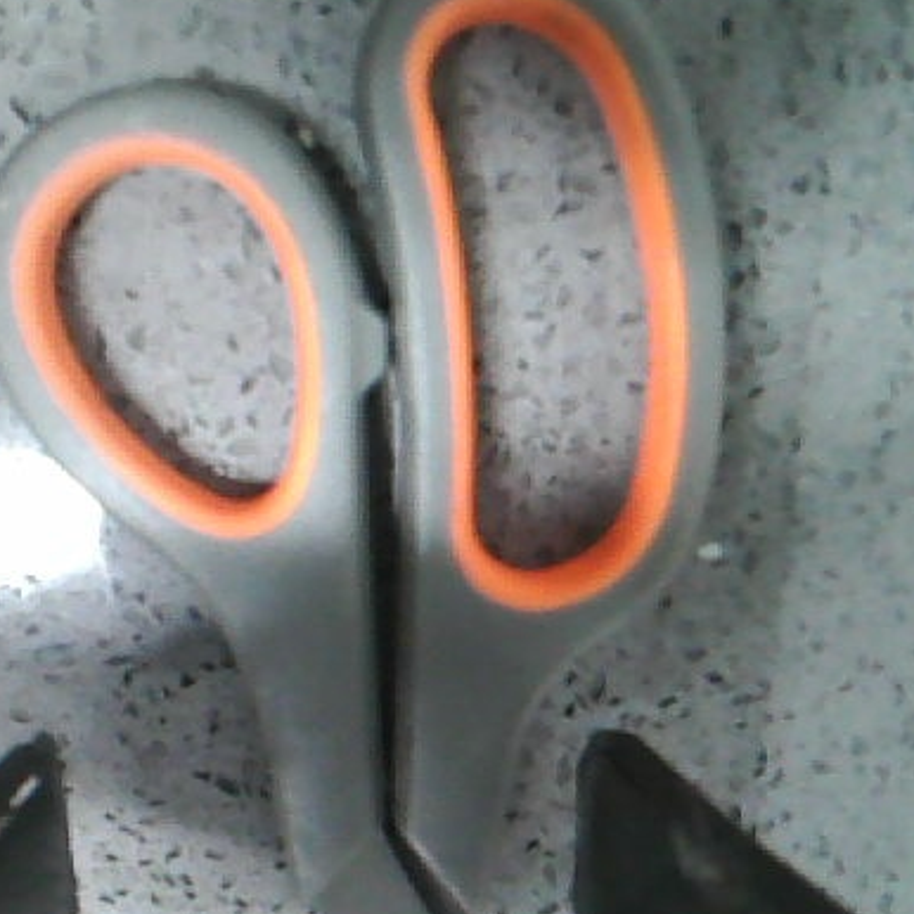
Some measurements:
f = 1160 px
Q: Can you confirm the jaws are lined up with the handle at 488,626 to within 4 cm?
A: Yes.
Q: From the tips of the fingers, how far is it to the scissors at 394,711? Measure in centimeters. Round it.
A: 2
